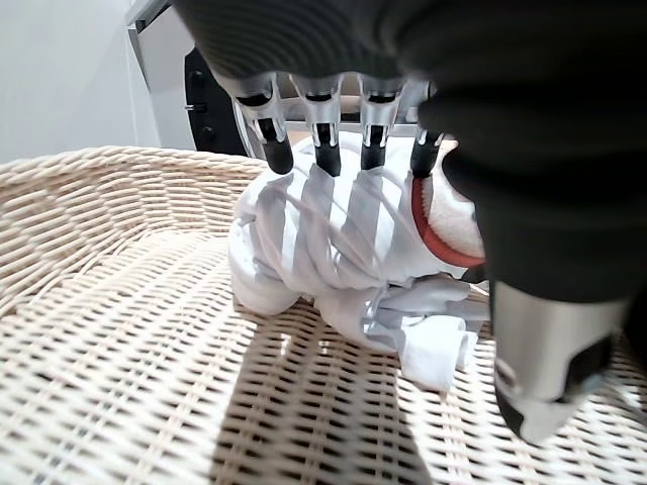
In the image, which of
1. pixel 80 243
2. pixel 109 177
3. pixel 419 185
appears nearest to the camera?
pixel 419 185

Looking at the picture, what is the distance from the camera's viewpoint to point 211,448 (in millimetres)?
116

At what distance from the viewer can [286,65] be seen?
0.247 ft

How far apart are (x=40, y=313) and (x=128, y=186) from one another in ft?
0.360

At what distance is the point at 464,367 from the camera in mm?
165

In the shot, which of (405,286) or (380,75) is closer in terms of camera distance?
(380,75)

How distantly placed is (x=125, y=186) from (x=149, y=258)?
0.061m

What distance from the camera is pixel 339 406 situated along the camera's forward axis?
0.451 feet

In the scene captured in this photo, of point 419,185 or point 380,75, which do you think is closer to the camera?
point 380,75

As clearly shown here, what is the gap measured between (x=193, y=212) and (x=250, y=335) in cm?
13.6

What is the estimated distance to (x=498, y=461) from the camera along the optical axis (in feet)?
0.410

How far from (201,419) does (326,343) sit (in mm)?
68

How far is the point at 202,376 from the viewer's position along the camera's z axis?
14.2cm

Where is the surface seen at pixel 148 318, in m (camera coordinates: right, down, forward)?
(-0.097, 0.031, 0.169)

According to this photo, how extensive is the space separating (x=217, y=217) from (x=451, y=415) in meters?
0.211

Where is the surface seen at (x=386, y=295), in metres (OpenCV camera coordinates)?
(0.028, 0.017, 0.154)

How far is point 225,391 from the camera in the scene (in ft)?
0.451

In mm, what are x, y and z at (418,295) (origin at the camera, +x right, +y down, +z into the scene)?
(43, 17, 155)

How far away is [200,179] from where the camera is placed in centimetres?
24.9

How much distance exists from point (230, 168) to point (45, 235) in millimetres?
120

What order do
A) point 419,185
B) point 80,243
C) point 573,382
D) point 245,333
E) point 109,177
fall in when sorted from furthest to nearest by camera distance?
point 109,177 > point 80,243 > point 245,333 > point 419,185 > point 573,382

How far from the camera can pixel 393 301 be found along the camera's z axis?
0.508 feet

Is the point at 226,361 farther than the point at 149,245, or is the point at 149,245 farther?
the point at 149,245
